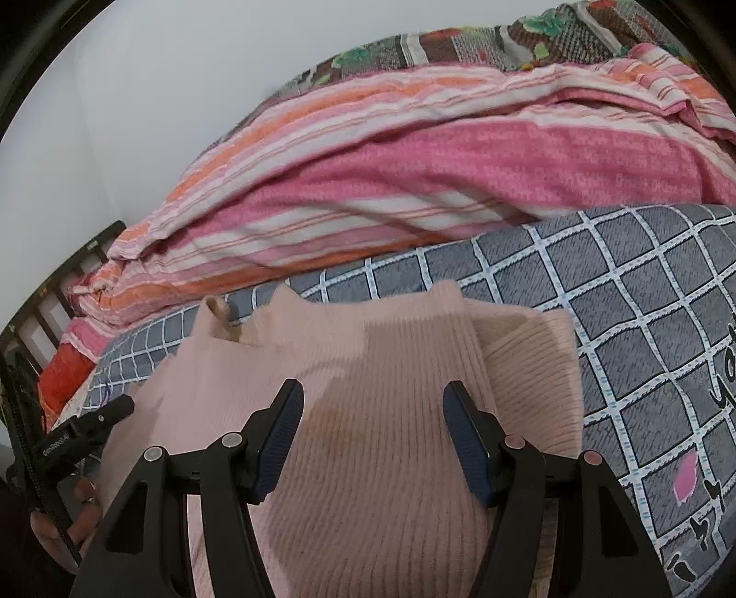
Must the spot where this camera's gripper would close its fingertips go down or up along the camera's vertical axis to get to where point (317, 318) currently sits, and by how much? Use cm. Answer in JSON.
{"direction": "up", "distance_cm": 3.3}

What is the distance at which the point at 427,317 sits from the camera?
0.17m

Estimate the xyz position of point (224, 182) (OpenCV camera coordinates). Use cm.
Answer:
(-16.0, -14.0, 25.0)

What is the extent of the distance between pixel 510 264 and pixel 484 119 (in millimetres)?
117

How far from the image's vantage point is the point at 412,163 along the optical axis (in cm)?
19.2

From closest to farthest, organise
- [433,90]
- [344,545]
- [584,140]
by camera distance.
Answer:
1. [344,545]
2. [584,140]
3. [433,90]

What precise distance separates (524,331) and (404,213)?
5.29 inches

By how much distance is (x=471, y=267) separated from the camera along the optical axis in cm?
18.5

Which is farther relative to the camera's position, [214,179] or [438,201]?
[214,179]

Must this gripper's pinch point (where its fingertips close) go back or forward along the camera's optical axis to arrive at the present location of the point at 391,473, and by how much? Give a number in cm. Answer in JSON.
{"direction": "back", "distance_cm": 2.2}

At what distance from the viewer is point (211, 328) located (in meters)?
0.23

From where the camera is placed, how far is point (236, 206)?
0.861ft

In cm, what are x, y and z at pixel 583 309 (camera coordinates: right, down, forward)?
(12.5, -0.2, 13.6)

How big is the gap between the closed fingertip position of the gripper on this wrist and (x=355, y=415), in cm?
2.1

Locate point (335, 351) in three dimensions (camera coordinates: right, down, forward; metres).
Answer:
(-0.025, 0.024, 0.182)

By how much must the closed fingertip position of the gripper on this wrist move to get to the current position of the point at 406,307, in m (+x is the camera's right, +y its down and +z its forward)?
(0.020, -0.041, 0.056)

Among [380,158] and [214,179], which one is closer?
[380,158]

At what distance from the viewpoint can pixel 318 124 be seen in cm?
20.9

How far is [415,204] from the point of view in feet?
0.69

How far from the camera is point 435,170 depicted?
188 mm

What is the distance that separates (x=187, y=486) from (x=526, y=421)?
0.13m

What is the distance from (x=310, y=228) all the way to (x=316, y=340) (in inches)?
4.47

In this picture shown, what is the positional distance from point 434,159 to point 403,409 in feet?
0.57

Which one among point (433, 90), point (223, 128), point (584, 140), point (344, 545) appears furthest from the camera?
point (223, 128)

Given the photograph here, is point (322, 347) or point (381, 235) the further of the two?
point (381, 235)

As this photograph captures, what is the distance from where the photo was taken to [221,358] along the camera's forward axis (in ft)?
0.67

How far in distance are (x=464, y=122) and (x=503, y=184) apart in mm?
59
